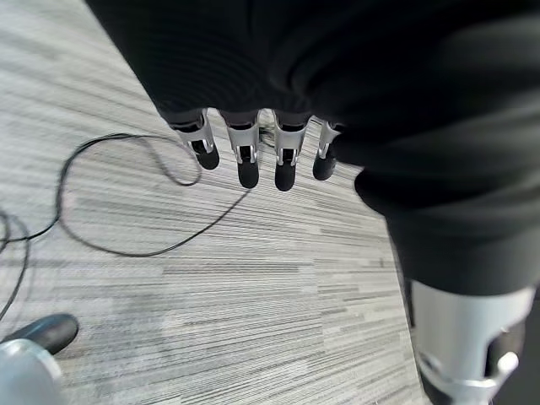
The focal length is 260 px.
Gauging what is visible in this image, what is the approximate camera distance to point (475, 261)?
0.061 metres

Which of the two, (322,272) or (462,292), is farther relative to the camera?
(322,272)

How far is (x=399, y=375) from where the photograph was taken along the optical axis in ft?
3.495

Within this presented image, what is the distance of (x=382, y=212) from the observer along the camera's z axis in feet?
0.234

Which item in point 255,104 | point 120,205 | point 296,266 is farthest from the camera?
point 296,266

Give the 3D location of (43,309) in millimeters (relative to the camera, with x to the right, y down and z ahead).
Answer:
(-410, 162, 466)

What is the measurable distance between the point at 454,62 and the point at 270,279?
75.4 cm

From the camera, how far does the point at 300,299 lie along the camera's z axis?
818 millimetres

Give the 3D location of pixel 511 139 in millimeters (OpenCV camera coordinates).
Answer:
(43, -14, 48)

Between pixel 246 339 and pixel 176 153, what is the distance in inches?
20.16

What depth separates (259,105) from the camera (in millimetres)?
82

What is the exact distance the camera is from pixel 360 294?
1.021 m

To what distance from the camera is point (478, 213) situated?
2.16 inches

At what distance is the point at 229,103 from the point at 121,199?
0.593m

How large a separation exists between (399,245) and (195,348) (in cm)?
64.0

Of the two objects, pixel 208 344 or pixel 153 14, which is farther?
pixel 208 344

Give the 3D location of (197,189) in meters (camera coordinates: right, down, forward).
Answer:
(-0.206, -0.075, 0.693)

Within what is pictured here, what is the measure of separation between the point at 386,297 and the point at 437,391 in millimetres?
1165

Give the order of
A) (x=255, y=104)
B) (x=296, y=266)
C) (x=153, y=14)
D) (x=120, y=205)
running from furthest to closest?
1. (x=296, y=266)
2. (x=120, y=205)
3. (x=255, y=104)
4. (x=153, y=14)

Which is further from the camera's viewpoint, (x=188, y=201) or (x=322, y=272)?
(x=322, y=272)

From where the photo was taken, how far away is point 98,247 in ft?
1.752

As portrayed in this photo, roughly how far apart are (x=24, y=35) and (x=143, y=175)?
0.363 m

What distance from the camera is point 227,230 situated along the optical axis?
0.720 metres
